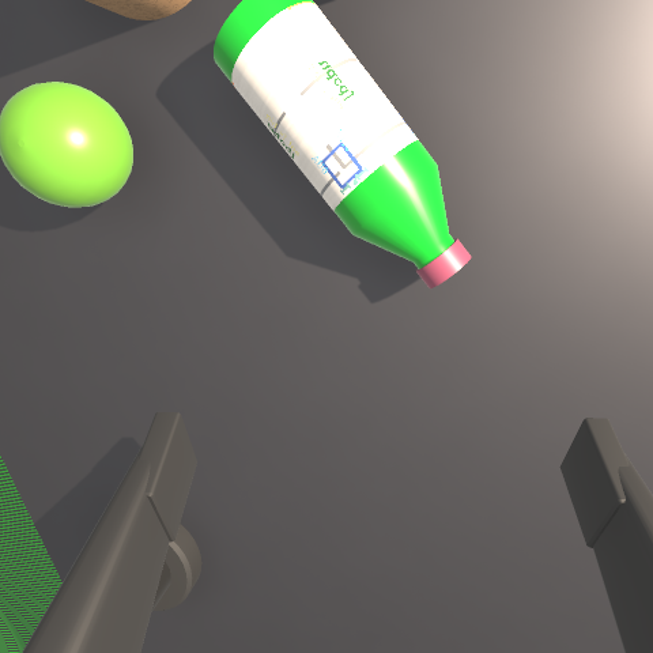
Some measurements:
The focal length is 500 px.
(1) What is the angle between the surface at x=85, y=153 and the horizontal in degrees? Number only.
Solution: 51
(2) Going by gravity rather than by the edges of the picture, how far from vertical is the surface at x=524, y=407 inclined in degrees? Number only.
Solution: 90
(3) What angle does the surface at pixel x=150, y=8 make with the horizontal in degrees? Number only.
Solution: 87
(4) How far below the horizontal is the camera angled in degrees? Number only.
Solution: 69
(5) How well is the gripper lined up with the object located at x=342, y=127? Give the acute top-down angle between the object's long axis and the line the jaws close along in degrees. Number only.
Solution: 50
